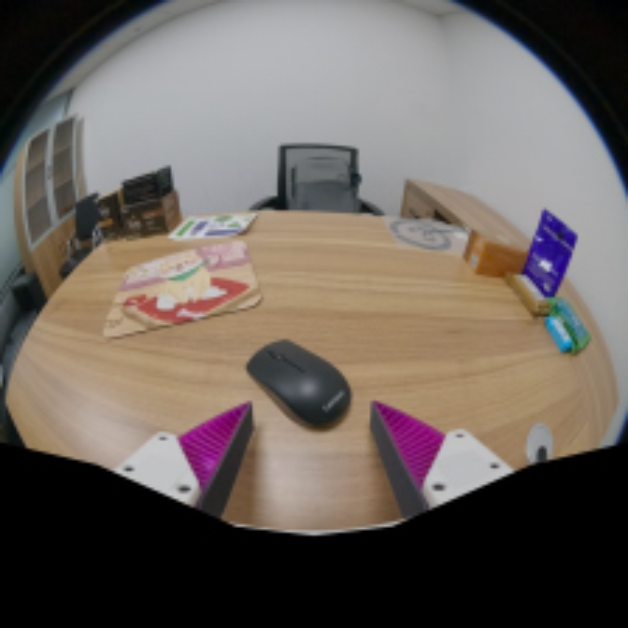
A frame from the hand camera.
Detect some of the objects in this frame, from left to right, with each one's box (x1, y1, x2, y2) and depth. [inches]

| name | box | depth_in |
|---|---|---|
| cartoon cat mouse pad | [104, 241, 261, 336] | 14.1 |
| brown cardboard box | [121, 191, 182, 238] | 18.7 |
| black computer mouse | [247, 339, 350, 426] | 7.9 |
| black mesh office chair | [250, 143, 384, 216] | 41.3 |
| wooden cabinet | [401, 179, 530, 278] | 14.8 |
| brown cardboard box | [463, 233, 527, 278] | 15.4 |

